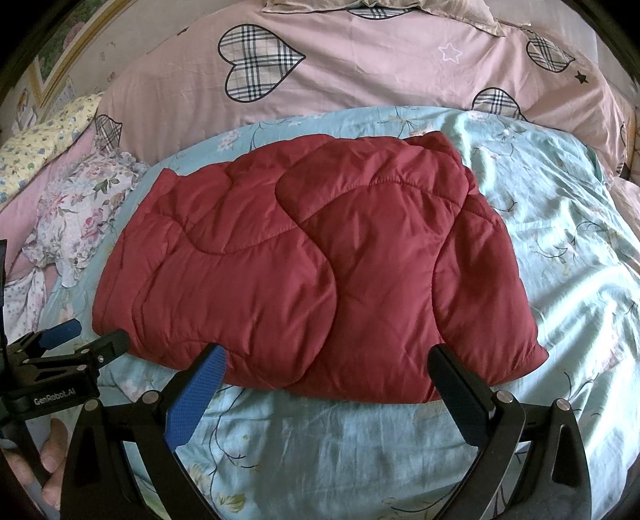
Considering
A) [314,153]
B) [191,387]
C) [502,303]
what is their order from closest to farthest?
[191,387] < [502,303] < [314,153]

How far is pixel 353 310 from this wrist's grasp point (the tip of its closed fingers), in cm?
2.9

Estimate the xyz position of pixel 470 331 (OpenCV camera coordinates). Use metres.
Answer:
(0.088, 0.034, 0.127)

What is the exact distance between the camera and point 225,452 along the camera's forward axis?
184 millimetres

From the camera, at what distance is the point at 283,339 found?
14.9 cm

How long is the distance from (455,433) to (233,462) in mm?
202

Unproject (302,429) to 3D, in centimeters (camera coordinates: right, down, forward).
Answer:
(-1.8, 13.0, 17.8)

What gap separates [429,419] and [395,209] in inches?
6.43

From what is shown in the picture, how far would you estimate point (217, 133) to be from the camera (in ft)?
1.690

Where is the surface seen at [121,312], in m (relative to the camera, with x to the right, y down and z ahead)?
(-0.213, 0.040, 0.192)

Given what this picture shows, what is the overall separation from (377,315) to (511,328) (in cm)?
8.9

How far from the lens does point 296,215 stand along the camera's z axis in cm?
19.9

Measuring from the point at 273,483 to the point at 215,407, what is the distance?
0.318 ft

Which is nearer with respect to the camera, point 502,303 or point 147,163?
point 502,303

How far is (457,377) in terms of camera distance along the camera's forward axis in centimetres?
7.7

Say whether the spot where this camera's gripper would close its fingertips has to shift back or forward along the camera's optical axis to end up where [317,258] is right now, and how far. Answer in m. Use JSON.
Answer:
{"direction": "forward", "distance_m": 0.045}

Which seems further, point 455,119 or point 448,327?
point 455,119

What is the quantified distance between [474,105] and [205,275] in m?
0.653

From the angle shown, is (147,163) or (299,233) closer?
(299,233)

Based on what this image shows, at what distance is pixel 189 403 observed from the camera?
6.9 cm

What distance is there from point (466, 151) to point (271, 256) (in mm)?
406

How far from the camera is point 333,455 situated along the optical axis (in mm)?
155

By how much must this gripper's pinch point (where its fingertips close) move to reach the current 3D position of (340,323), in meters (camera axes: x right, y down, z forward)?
(0.009, -0.007, 0.017)

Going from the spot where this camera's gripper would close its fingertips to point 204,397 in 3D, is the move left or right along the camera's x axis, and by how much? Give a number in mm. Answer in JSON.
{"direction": "left", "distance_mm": 49}

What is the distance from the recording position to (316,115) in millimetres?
476

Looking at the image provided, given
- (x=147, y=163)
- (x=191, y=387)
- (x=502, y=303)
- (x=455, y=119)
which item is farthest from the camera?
(x=147, y=163)

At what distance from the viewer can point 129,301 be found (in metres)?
0.196
